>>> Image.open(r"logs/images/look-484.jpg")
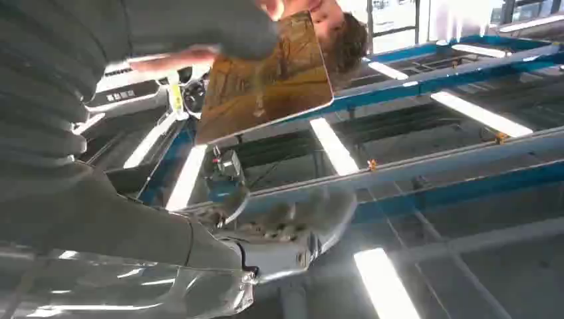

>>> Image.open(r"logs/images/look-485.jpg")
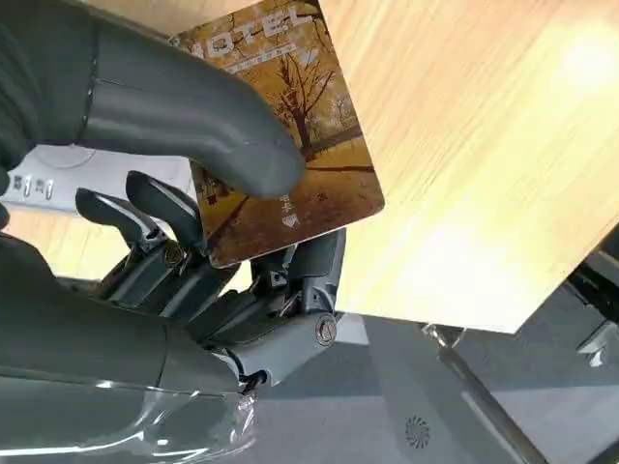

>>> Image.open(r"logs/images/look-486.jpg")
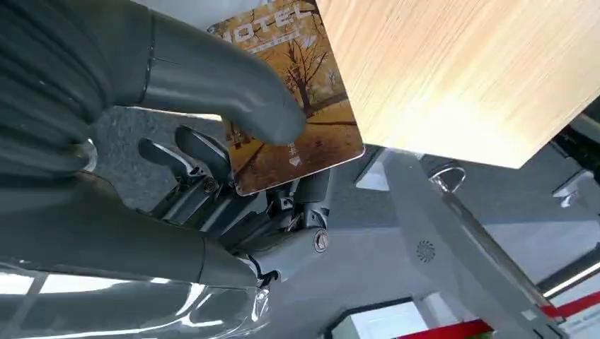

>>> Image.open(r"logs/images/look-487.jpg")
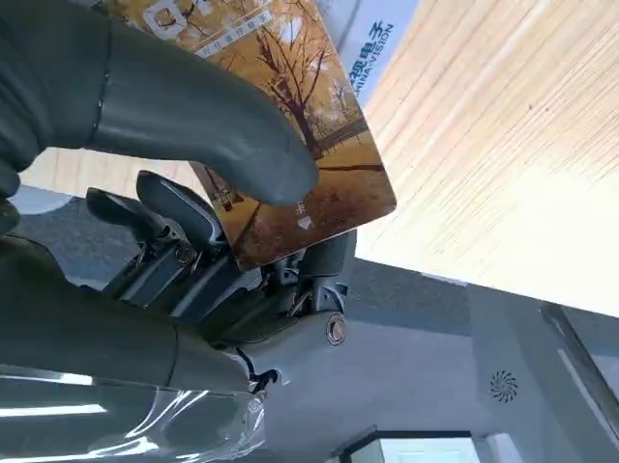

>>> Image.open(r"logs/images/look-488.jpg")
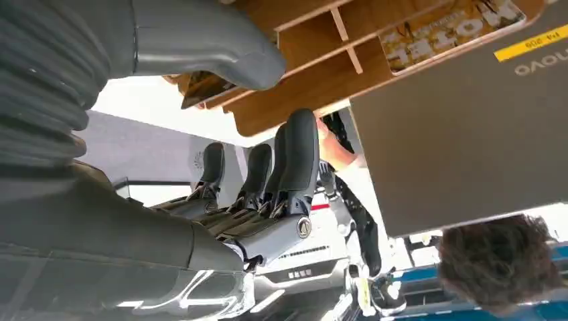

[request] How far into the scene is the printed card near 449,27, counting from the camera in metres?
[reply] About 0.13 m
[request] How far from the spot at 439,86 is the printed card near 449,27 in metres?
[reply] About 0.17 m
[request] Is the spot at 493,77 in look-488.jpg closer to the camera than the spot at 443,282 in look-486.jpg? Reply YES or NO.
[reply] YES
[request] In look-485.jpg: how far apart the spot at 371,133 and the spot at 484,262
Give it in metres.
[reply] About 0.21 m
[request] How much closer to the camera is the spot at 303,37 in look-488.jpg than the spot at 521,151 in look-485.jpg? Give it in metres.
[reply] 0.16 m
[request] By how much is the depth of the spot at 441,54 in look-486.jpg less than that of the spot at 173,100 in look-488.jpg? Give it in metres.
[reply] 0.14 m
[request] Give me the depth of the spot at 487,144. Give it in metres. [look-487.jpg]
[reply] About 0.19 m
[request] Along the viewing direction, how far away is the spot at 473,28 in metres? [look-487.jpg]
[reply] About 0.15 m
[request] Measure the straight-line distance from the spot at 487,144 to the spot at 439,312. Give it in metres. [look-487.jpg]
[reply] About 1.85 m
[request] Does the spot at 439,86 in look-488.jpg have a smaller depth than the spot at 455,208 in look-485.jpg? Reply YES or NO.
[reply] YES
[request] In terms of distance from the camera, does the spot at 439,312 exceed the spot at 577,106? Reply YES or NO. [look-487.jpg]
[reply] YES
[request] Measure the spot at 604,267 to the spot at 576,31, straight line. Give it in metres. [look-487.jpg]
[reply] About 0.20 m
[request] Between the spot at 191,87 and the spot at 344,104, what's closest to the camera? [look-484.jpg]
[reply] The spot at 191,87
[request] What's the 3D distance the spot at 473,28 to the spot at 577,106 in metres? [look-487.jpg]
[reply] About 0.07 m
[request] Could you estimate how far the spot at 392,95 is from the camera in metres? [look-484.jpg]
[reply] About 4.42 m
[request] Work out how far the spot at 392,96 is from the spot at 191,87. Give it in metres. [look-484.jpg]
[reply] About 3.42 m
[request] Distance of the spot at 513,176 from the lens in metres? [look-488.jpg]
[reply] About 0.23 m
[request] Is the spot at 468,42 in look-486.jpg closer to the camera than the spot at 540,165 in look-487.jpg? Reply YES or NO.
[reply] NO
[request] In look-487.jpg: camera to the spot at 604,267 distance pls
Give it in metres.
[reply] About 0.30 m
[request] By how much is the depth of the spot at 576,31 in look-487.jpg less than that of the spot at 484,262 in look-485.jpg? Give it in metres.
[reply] 0.25 m
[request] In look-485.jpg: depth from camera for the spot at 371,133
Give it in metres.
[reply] About 0.26 m
